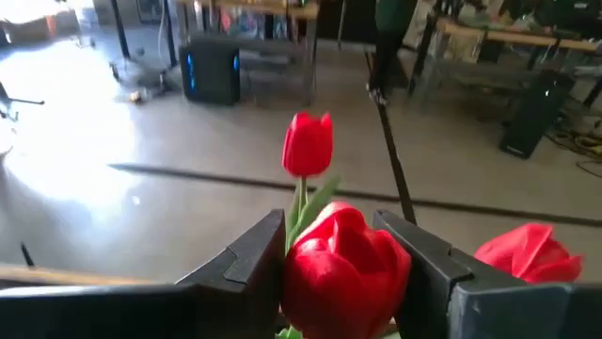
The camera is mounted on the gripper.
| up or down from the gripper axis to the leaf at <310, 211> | down |
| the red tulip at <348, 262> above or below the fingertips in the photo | below |
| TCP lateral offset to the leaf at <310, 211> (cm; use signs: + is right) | -0.8 |
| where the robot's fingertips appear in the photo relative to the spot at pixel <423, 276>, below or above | above |
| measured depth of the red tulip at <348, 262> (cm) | 7.6 |
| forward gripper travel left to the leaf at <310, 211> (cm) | 10.6 |
